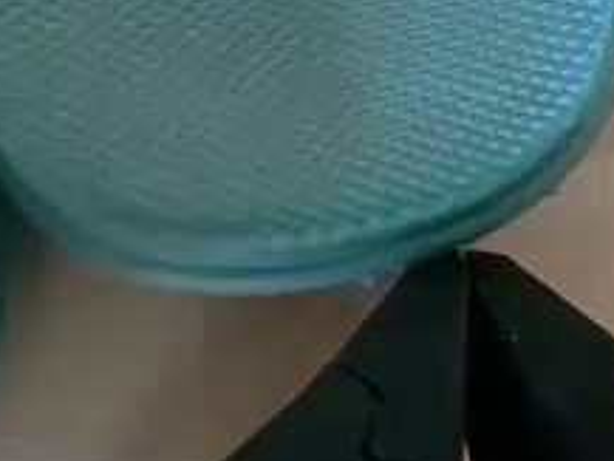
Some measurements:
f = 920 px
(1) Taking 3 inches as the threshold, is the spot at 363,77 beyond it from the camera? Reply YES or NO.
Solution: YES
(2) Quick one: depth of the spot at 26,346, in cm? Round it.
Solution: 12 centimetres
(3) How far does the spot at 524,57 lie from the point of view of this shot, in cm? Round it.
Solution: 10 centimetres
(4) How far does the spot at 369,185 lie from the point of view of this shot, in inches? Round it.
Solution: 4 inches
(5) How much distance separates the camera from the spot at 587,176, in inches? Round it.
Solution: 4 inches
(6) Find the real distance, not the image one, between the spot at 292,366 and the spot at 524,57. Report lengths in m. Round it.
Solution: 0.05 metres
